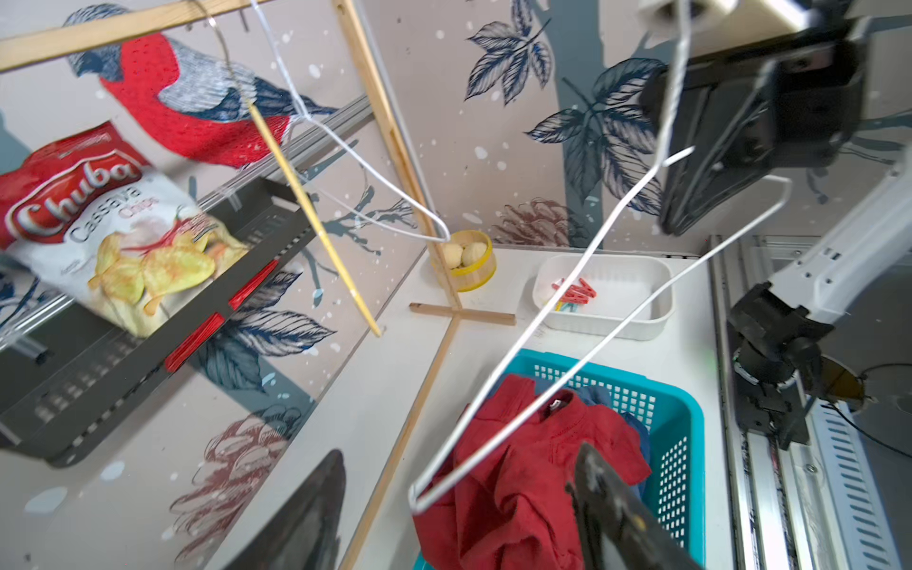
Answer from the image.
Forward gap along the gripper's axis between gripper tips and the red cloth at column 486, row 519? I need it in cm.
roughly 9.8 cm
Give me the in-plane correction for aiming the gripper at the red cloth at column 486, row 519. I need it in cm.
2.8 cm to the right; 21.4 cm down
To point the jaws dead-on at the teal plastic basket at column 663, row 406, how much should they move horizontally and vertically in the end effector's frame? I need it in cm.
27.7 cm to the right; 24.4 cm down
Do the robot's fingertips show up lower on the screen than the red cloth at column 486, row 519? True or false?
false
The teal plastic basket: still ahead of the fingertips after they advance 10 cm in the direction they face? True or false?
true
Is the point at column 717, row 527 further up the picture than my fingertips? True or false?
false
